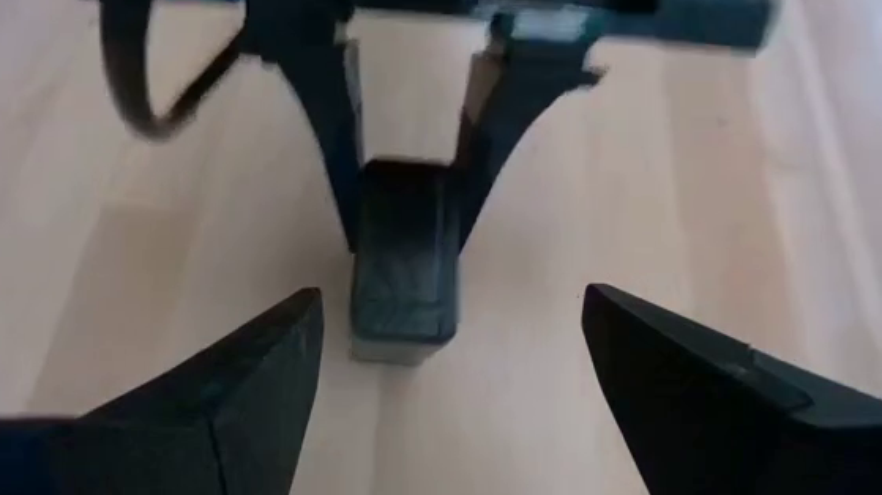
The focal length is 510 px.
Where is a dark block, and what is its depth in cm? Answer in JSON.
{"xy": [407, 230], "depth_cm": 15.7}
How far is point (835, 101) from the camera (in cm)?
29.0
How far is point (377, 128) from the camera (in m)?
0.27
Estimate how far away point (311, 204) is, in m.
0.25
